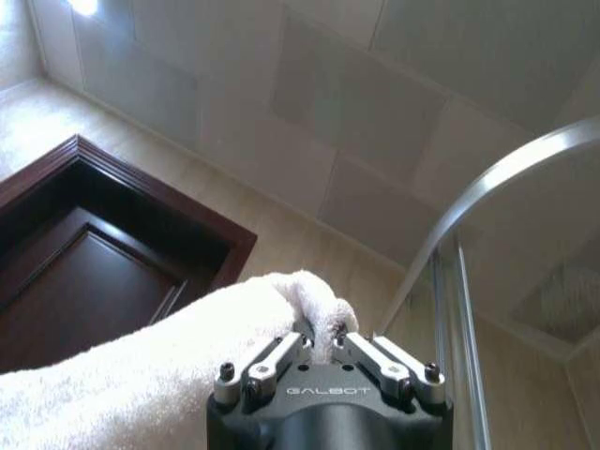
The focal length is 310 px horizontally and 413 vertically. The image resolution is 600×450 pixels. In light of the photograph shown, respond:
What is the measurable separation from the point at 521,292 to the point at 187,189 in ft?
4.538

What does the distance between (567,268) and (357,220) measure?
766 millimetres

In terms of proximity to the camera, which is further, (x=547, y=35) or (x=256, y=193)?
(x=256, y=193)

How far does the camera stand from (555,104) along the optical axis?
0.913 metres

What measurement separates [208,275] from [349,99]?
0.731m

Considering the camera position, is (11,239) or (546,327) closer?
(11,239)

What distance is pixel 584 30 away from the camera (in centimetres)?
82.4

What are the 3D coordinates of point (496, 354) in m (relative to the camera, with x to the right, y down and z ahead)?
(0.772, 0.376, 1.208)

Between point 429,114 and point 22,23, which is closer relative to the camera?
point 429,114

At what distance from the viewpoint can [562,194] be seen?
997 millimetres

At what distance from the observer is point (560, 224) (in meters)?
1.039

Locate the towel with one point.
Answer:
(187, 356)

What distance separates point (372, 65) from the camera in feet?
3.334

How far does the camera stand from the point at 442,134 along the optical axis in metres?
1.045

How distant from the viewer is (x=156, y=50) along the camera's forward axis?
122.5 cm

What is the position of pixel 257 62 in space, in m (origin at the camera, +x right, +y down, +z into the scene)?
(-0.171, -0.465, 1.126)

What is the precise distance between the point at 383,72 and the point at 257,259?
67.3 cm

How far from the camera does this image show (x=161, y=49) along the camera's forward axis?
47.90 inches
